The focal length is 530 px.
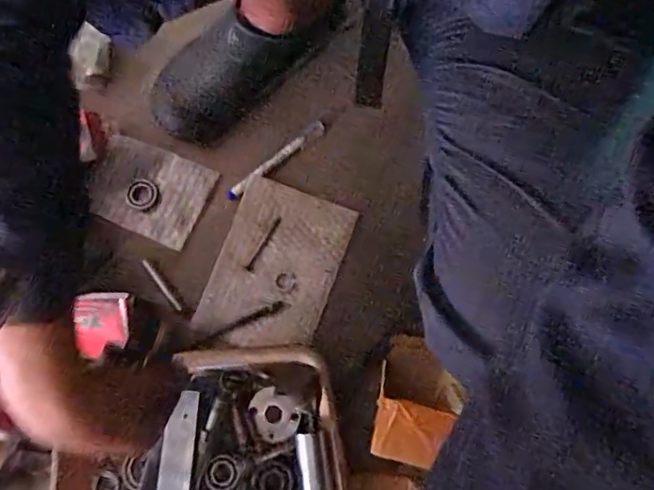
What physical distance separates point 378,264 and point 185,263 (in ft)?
0.72

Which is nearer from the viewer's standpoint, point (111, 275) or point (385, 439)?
point (385, 439)

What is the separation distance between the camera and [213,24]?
0.59 meters

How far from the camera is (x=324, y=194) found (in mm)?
613

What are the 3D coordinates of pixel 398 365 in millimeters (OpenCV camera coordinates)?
(74, 127, 558)

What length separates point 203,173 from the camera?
618mm

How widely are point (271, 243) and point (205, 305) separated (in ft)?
0.33

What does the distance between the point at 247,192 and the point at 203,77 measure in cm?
14.1

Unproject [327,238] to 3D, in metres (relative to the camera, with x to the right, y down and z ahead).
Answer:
(0.000, -0.008, 0.599)

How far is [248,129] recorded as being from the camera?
0.62 meters

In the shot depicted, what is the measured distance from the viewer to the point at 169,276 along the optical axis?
0.59 m

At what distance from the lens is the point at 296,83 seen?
2.038 feet

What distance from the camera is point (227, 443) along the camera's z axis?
536mm

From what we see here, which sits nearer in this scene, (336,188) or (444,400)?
(444,400)

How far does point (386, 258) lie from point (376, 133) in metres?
0.14

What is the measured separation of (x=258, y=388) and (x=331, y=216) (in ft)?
0.68

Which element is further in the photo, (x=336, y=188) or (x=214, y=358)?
(x=336, y=188)

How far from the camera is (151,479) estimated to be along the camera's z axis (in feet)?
1.69

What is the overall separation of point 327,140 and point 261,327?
231 mm

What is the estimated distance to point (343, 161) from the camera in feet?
2.02

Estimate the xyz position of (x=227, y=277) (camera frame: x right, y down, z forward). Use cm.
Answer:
(-11.3, 3.6, 59.0)
